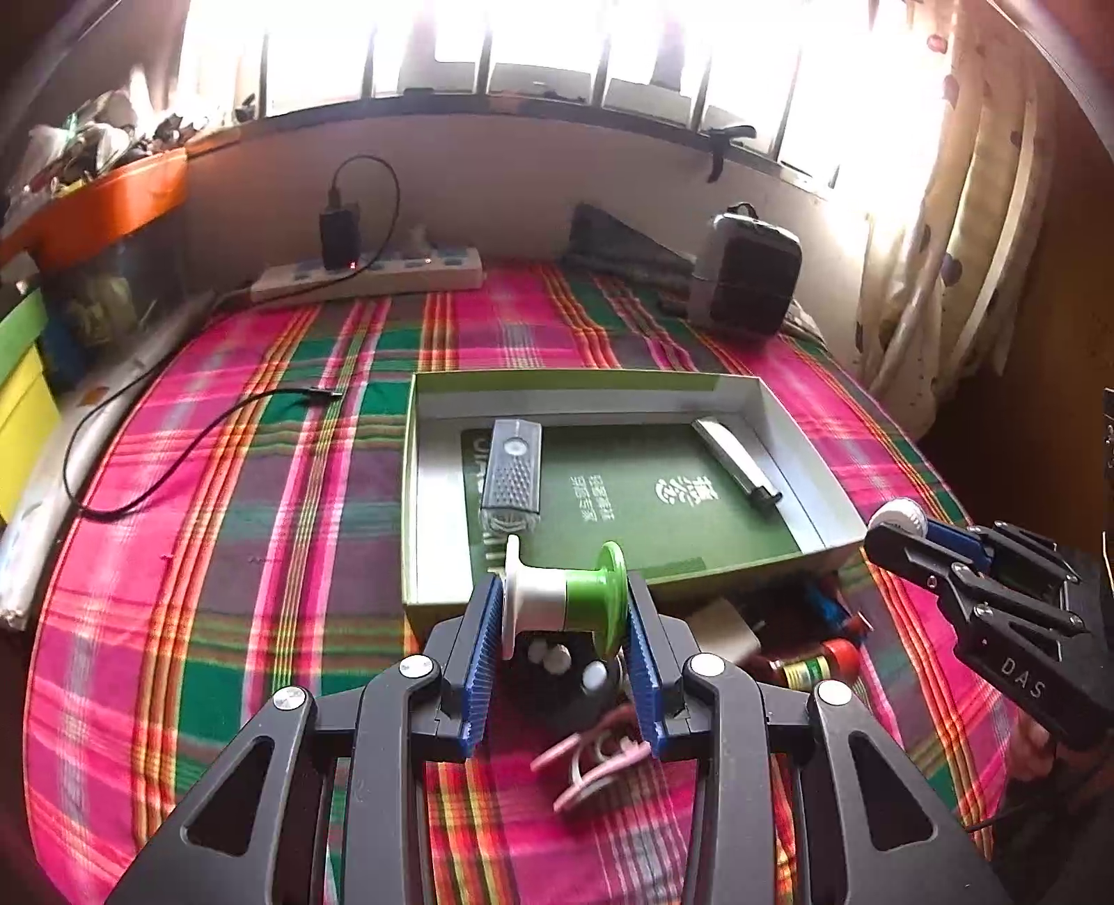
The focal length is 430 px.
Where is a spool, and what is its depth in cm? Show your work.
Position in the image: (539, 598)
Endpoints: (504, 596), (626, 602)
Span in the image = sqrt((626 - 504)^2 + (602 - 596)^2) = 122 px
Actual span ≈ 2.9 cm
Distance = focal length * actual span / span in the image = 430 * 2.9 / 122 = 10.2 cm
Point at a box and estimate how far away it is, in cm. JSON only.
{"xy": [682, 526], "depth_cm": 22.5}
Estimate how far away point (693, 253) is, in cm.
52.3
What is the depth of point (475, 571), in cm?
18.9
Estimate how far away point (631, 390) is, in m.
0.273
